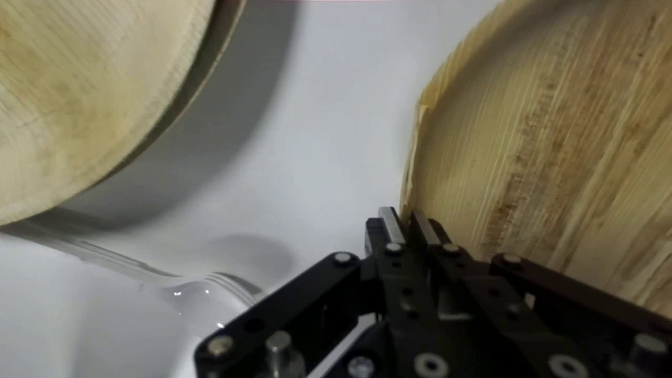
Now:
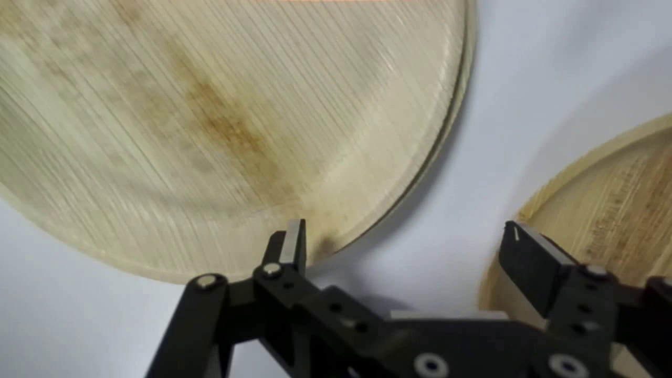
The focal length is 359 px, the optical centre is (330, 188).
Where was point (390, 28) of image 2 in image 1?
out of view
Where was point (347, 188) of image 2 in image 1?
[132, 73]
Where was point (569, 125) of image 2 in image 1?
out of view
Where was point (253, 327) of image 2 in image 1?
on the gripper
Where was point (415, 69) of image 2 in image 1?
out of view
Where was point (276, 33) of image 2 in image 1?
out of view
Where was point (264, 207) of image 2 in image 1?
[34, 118]
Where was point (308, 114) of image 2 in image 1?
out of view
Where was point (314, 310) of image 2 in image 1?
on the gripper
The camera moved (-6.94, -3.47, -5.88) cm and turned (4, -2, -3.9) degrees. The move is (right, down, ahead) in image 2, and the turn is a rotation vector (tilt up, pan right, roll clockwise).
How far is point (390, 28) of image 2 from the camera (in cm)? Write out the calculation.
Same point in image 1: out of view, so can't triangulate
Depth by eye: about 16.5 cm
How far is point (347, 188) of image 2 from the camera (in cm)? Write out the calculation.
Same point in image 1: (132, 73)
Lens distortion: small
Corrected for the turn = (132, 73) rotated by (-4, 2, 3.9) degrees = (159, 90)
Shift in x = 159 - 347 = -188 px
Pixels from centre = 159 - 330 = -171 px
Depth = (focal length * move right - pixels from centre * move ahead) / shift = (359 * (-6.94) - (-171) * (-5.88)) / (-188) = (-2491.46 - 1005.48) / (-188) = -3496.94 / (-188) = 18.6 cm
